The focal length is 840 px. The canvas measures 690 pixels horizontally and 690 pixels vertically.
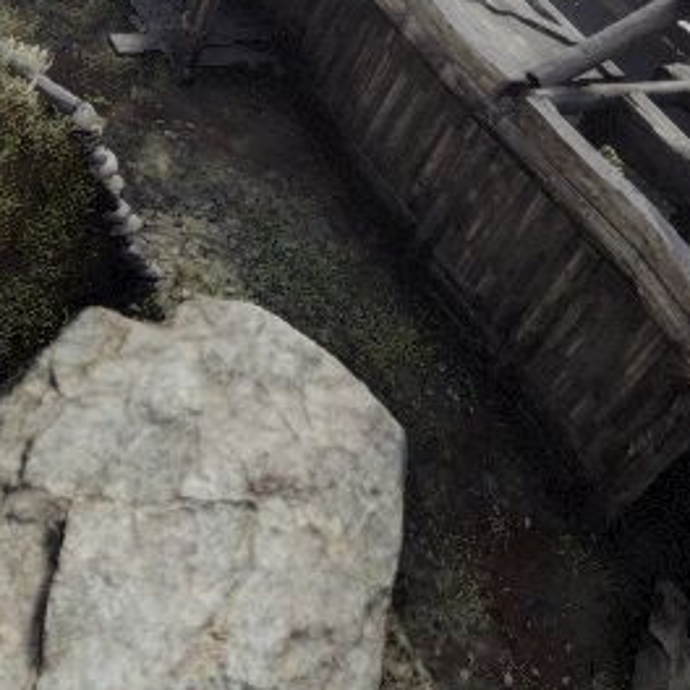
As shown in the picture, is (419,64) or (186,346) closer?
(186,346)

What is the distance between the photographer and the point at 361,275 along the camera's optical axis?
526 inches

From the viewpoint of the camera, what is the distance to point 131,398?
970 cm

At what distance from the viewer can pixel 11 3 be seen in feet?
46.2

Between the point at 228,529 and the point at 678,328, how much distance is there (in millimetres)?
5875

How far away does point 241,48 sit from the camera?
50.2ft

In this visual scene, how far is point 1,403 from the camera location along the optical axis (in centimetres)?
959

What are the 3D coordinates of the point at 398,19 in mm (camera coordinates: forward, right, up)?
(12938, 885, 5264)

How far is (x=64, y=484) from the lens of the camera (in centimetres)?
900

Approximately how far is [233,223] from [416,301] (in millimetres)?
3147

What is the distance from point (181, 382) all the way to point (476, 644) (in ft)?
15.8

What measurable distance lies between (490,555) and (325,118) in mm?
8088

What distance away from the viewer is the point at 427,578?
1083 cm

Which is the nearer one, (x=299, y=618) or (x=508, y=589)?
(x=299, y=618)

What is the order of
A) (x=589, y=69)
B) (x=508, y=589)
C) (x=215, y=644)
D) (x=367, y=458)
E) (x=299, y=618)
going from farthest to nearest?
(x=589, y=69) → (x=508, y=589) → (x=367, y=458) → (x=299, y=618) → (x=215, y=644)

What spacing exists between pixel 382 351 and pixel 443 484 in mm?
2134

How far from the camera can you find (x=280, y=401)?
9.91 m

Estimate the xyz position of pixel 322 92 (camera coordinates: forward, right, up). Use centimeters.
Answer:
(1488, -37, 464)

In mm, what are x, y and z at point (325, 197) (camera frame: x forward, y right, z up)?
(14020, -295, 2556)

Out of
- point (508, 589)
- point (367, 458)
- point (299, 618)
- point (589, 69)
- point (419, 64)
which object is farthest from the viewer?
point (419, 64)

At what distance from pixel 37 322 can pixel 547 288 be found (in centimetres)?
667

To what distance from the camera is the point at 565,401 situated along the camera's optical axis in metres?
12.0
